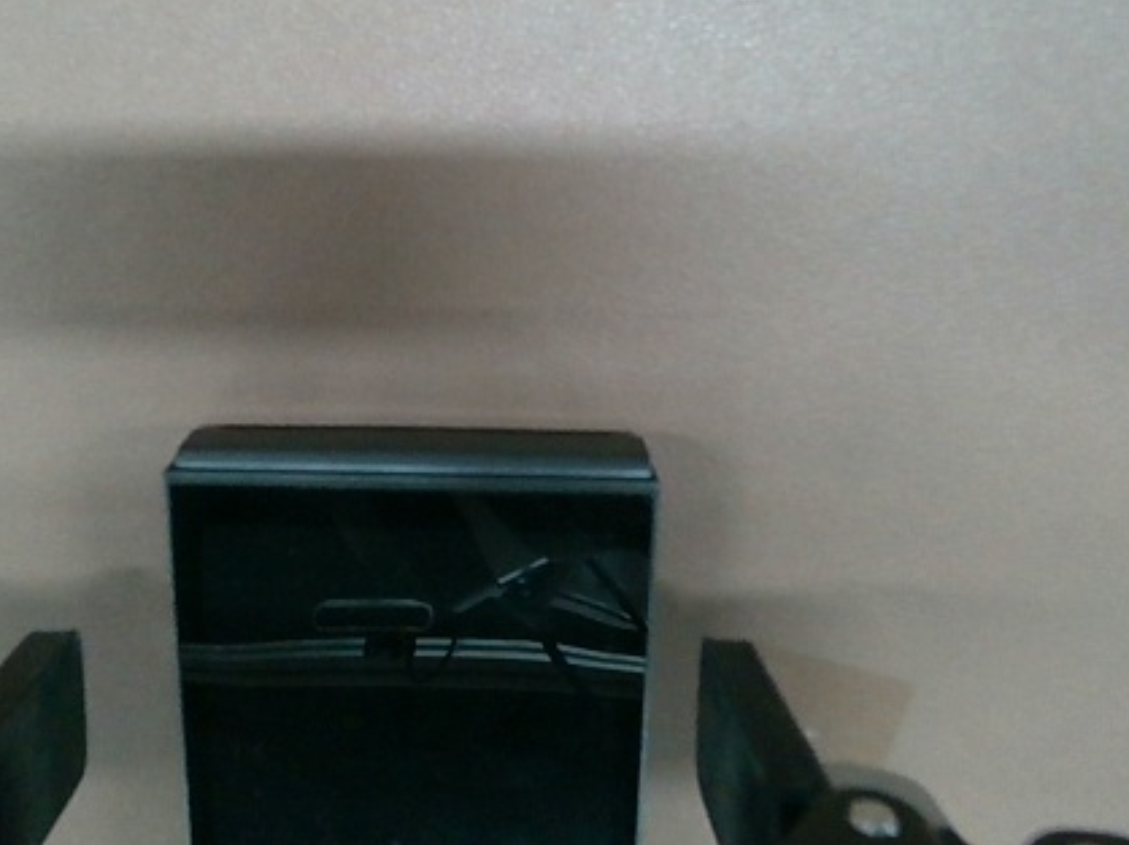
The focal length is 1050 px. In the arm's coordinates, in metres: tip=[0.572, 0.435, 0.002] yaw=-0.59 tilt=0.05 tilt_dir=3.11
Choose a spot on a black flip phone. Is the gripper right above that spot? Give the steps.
Black flip phone: at (406, 665)
Going straight down, the gripper lands at: (399, 659)
Offset right in the picture: about 0.002 m
Offset up in the picture: about 0.005 m
Picture right, in the arm's axes = (cos(yaw), sin(yaw)) = (cos(-0.59), sin(-0.59)) = (0.831, -0.556)
Picture up, in the arm's axes = (-sin(yaw), cos(yaw)) = (0.556, 0.831)
Move = offset right * picture right + offset up * picture up = 0.002 * (0.831, -0.556) + 0.005 * (0.556, 0.831) = (0.004, 0.003) m
New position = tip + move = (0.572, 0.435) + (0.004, 0.003) = (0.576, 0.438) m
Distance to move = sqrt(0.004^2 + 0.003^2) = 0.005 m
Lined up (within 0.02 m)? 0.005 < 0.02, so yes
